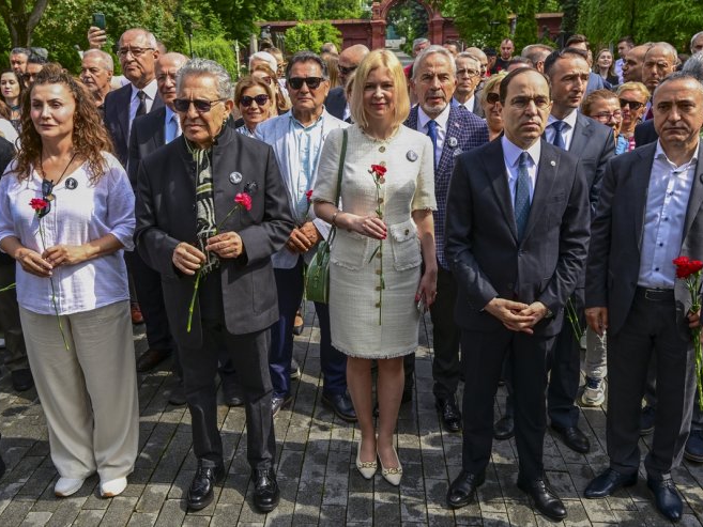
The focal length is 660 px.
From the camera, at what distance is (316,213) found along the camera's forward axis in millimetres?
4089

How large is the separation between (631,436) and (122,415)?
123 inches

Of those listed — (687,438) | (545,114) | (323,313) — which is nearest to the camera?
(545,114)

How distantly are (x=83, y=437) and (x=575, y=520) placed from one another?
3.03m

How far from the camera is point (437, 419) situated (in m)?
4.98

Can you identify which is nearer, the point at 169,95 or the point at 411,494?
the point at 411,494

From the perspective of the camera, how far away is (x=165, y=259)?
3560mm

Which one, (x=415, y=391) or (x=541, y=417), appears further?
(x=415, y=391)

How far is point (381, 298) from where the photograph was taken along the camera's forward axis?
4.00 meters

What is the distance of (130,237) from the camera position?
386cm

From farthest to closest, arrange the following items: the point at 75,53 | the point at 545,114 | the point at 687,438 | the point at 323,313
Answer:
the point at 75,53
the point at 323,313
the point at 687,438
the point at 545,114

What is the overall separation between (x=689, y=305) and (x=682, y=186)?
2.15ft

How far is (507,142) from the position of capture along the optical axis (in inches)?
144

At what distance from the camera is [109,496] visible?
4033 millimetres

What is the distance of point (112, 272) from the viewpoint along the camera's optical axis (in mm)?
3938

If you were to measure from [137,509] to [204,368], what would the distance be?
94 centimetres

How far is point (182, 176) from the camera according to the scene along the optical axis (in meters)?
3.65

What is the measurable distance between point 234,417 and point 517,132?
2.96 m

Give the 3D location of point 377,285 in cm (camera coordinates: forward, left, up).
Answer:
(399, -15, -14)

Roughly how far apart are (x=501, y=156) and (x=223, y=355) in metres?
2.92

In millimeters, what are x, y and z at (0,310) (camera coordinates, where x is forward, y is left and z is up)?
(5710, 3038, -407)

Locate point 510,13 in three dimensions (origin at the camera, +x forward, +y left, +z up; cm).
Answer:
(3851, -927, 1457)
